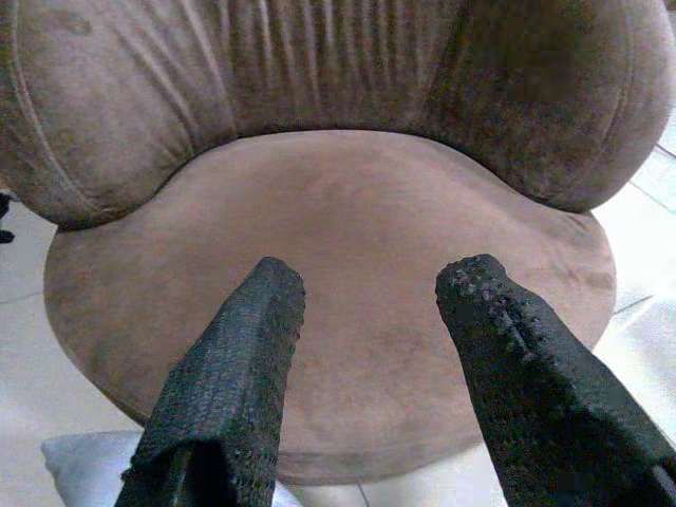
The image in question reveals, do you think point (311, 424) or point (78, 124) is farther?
point (78, 124)

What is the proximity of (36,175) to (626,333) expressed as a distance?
1162 millimetres

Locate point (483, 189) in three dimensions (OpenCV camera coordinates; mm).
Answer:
(227, -96, 658)

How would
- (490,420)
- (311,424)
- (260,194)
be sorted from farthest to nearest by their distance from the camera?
(260,194), (311,424), (490,420)

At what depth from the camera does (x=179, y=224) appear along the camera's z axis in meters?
0.572

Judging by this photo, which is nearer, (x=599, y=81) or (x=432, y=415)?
(x=432, y=415)

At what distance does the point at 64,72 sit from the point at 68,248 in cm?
22.8

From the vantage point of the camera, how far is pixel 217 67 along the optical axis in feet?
2.123

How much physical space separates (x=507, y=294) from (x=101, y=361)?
50.7 centimetres

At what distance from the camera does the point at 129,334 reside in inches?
18.74

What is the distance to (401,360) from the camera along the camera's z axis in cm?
45.5

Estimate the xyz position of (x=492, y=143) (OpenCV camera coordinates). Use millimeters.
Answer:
(251, -174, 679)

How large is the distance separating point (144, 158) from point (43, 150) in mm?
129

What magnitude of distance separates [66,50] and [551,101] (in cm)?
61.6

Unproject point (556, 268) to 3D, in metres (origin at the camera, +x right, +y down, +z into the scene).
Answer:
(0.290, 0.024, 0.559)

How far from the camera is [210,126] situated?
68.9cm

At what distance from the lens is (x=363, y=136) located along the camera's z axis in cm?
73.6

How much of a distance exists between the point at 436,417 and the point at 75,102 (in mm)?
547

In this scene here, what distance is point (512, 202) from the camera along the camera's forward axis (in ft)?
2.119

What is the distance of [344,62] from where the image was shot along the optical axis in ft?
2.245

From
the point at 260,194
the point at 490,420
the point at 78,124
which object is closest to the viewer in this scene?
the point at 490,420

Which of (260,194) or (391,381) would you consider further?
(260,194)

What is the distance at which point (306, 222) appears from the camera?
56.2cm
